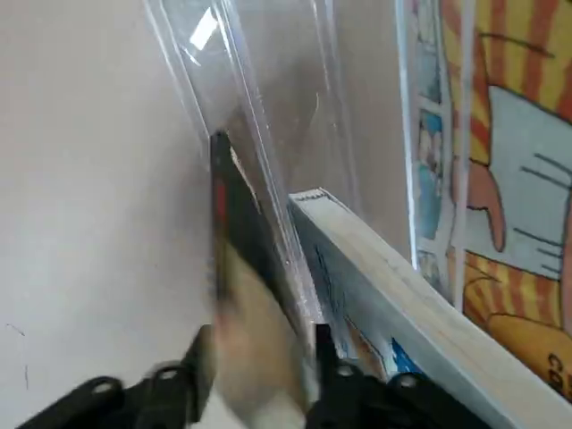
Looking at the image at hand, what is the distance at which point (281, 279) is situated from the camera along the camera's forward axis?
7.49 inches

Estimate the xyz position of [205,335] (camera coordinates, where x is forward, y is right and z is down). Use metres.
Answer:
(0.140, -0.033, 0.049)

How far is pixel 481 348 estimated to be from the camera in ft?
0.328

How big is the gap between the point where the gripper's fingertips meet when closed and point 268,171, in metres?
0.166

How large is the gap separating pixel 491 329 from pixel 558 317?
1.15 inches

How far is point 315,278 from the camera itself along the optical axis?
0.221 m

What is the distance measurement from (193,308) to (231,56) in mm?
251

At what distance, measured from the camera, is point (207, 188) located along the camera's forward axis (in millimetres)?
297

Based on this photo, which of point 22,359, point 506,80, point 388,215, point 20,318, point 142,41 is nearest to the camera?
point 506,80

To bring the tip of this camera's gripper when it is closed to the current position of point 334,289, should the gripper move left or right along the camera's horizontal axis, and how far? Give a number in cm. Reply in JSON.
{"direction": "right", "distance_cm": 3.4}

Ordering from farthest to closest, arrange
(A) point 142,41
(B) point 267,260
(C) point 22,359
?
(C) point 22,359 > (A) point 142,41 > (B) point 267,260

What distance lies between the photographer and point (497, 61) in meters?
0.077

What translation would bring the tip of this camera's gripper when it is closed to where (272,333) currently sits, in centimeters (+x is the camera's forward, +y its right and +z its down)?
(-1.0, 0.2, -0.5)

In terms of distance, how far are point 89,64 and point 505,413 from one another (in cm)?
29.5

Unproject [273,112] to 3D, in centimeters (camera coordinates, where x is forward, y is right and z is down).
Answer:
(26.9, -1.0, -8.1)

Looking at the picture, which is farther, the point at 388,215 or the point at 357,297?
the point at 388,215

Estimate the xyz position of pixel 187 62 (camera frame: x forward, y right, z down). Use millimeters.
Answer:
(247, -72, -110)

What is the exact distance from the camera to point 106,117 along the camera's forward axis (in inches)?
10.29

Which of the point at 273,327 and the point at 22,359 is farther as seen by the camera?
the point at 22,359

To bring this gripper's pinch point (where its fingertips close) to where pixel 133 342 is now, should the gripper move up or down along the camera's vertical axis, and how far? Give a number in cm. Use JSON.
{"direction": "down", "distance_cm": 8.7}

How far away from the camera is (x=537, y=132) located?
73 mm

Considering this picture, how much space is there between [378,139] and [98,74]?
21.8cm

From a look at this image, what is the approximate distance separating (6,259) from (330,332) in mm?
327

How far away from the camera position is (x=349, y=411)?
8.3 centimetres

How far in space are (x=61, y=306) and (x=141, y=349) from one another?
9.6 cm

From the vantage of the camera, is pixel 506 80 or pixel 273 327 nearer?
pixel 506 80

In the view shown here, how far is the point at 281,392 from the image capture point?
0.456 ft
